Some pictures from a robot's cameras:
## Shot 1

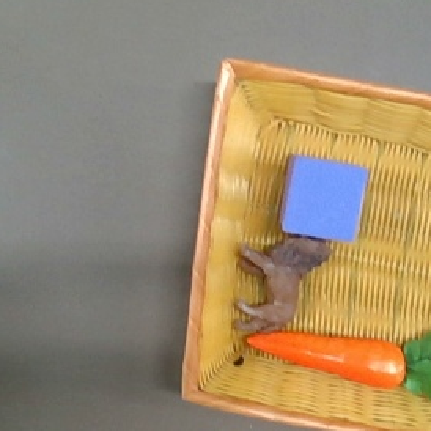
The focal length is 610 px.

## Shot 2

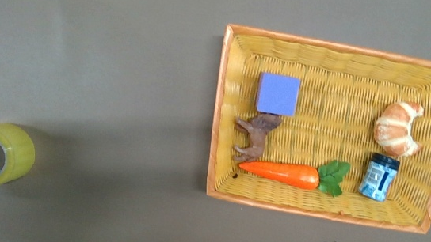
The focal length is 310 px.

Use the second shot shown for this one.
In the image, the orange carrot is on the right.
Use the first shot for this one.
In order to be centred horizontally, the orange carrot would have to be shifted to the left.
